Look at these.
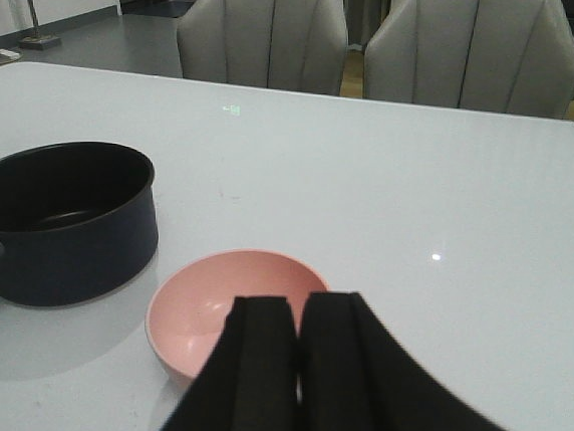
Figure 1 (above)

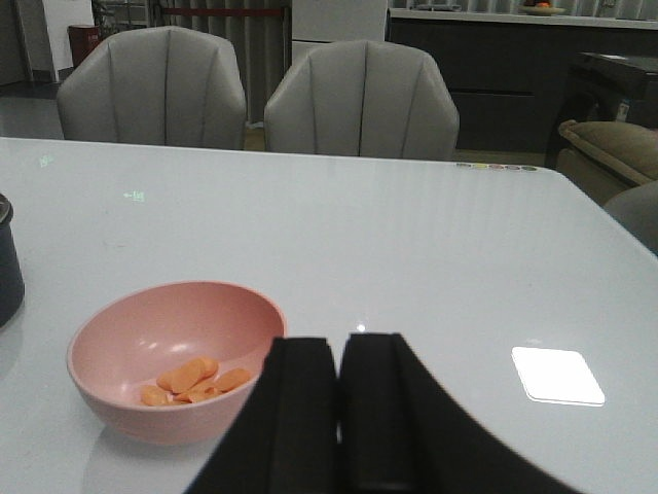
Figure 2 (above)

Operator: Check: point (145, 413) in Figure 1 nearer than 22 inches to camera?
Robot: yes
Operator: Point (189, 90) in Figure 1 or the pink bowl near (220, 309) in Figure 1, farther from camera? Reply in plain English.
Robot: Between point (189, 90) in Figure 1 and the pink bowl near (220, 309) in Figure 1, the more distant from the lens is point (189, 90) in Figure 1.
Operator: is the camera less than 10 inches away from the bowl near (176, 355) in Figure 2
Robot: no
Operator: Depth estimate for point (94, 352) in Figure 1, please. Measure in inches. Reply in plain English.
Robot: Measured from the camera, point (94, 352) in Figure 1 is 15.6 inches away.
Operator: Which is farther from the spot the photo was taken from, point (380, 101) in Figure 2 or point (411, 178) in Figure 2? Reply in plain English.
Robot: Between point (380, 101) in Figure 2 and point (411, 178) in Figure 2, the one lying at greater depth is point (380, 101) in Figure 2.
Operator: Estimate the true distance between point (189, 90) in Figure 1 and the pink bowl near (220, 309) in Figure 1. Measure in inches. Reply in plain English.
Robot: Straight-line distance, point (189, 90) in Figure 1 to the pink bowl near (220, 309) in Figure 1: 24.2 inches.
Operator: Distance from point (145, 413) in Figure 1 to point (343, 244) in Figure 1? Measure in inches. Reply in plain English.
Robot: Point (145, 413) in Figure 1 lies at a distance from point (343, 244) in Figure 1 of about 10.0 inches.
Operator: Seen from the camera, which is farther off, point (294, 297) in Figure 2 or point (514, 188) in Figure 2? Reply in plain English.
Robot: Measured from the camera, the farther of point (294, 297) in Figure 2 and point (514, 188) in Figure 2 is point (514, 188) in Figure 2.
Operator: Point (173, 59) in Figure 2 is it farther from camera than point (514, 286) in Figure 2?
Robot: yes
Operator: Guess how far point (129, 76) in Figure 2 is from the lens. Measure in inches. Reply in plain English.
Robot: Seen from the camera, point (129, 76) in Figure 2 lies at a depth of 53.1 inches.
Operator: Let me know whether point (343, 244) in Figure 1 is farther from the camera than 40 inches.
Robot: no
